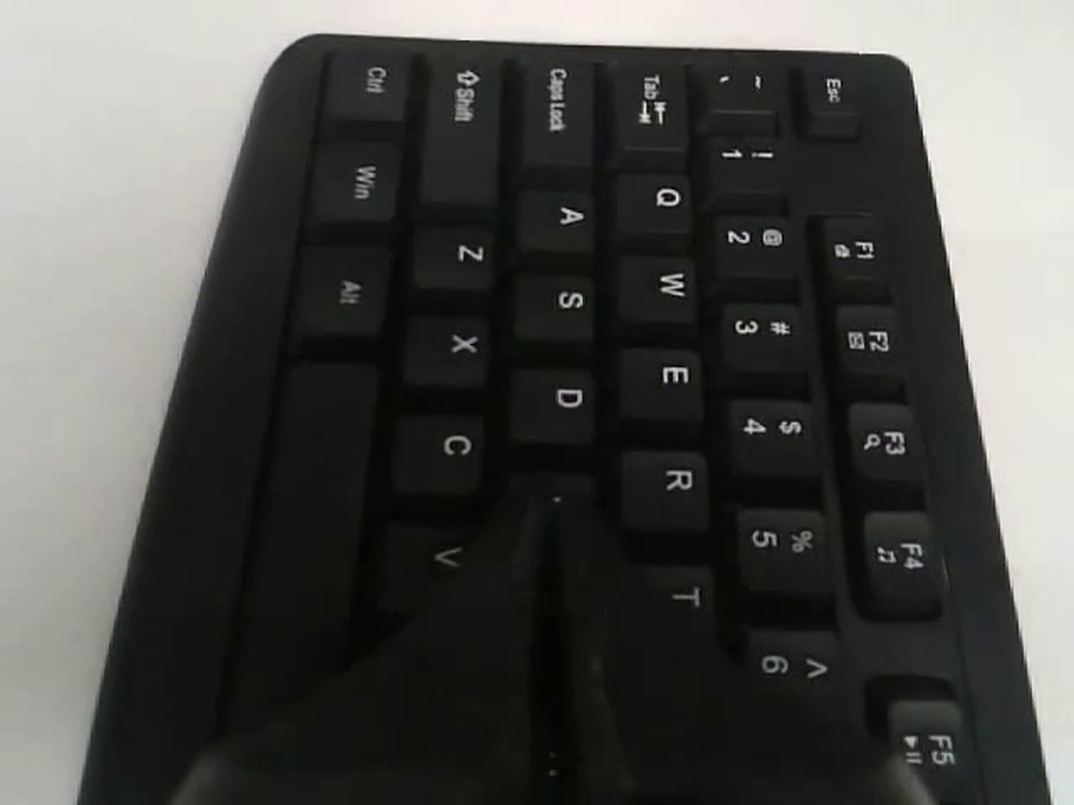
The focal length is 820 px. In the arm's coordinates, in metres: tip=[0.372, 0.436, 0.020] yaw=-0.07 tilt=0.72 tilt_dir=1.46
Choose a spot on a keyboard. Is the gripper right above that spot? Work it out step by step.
Keyboard: at (643, 277)
Spot straight below the gripper: (541, 606)
Error right in the picture ≈ 0.019 m
Error up in the picture ≈ 0.059 m
Picture right, in the arm's axes = (cos(yaw), sin(yaw)) = (cos(-0.07), sin(-0.07)) = (0.998, -0.070)
Picture up, in the arm's axes = (-sin(yaw), cos(yaw)) = (0.070, 0.998)
Move = error right × picture right + error up × picture up = 0.019 × (0.998, -0.070) + 0.059 × (0.070, 0.998) = (0.023, 0.058) m
Goal = tip + move = (0.372, 0.436) + (0.023, 0.058) = (0.395, 0.494) m
Distance to move = √(0.023² + 0.058²) = 0.062 m
Lined up (within 0.02 m)? 0.062 ≥ 0.02, so no
